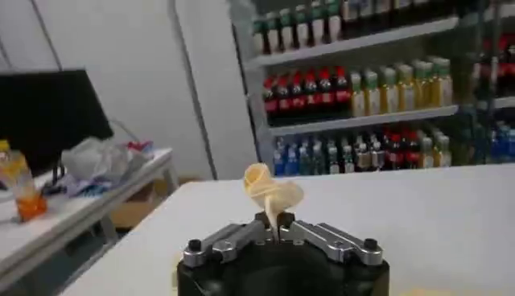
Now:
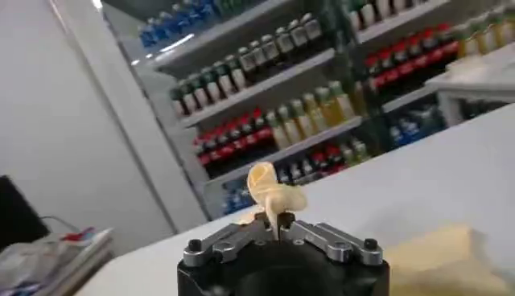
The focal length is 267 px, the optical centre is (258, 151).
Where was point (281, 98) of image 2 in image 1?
[366, 61]
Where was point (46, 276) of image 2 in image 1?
[120, 177]
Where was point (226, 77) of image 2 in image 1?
[321, 22]
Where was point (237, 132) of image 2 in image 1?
[314, 86]
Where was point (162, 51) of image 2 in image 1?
out of view
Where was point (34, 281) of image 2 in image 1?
[107, 178]
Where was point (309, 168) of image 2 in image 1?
[378, 145]
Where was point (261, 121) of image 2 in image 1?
[344, 81]
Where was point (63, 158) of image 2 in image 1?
[122, 66]
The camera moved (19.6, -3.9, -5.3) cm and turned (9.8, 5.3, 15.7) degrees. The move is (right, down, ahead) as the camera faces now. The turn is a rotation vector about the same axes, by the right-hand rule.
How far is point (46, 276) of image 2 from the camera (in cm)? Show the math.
In image 1: (120, 177)
Lens distortion: small
Without the rotation = (120, 177) rotated by (-9.8, -5.3, -15.7) degrees = (100, 271)
Disparity in x = 100 - 46 = 54 px
Pixels from centre = 100 - 258 = -158 px
Depth = (focal length * move right - pixels from centre * move ahead) / disparity = (267 * 19.6 - (-158) * (-5.3)) / 54 = (5233.2 - 837.4) / 54 = 4395.8 / 54 = 81.4 cm
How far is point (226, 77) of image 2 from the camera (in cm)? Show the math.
In image 1: (321, 22)
Lens distortion: small
Without the rotation = (321, 22) rotated by (-9.8, -5.3, -15.7) degrees = (264, 67)
Disparity in x = 264 - 226 = 38 px
Pixels from centre = 264 - 258 = 6 px
Depth = (focal length * move right - pixels from centre * move ahead) / disparity = (267 * 19.6 - 6 * (-5.3)) / 38 = (5233.2 - (-31.8)) / 38 = 5265 / 38 = 138.6 cm
